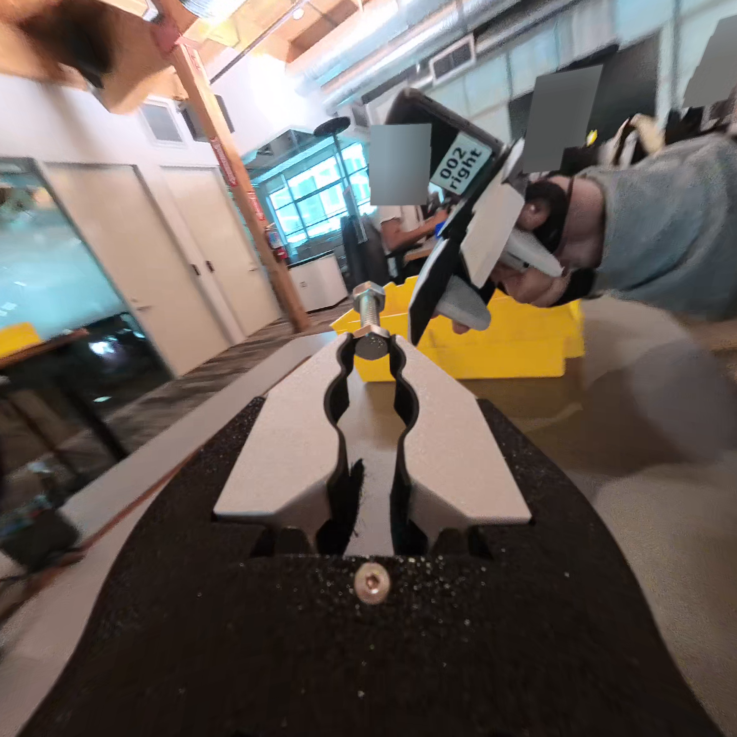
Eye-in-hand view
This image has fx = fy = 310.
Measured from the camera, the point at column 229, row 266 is 4.7 m away.
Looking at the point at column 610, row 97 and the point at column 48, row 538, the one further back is the point at column 610, row 97.
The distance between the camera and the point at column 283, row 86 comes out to 4.1 m.
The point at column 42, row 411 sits 2.9 m from the camera.
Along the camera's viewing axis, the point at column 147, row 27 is 2.8 m out.
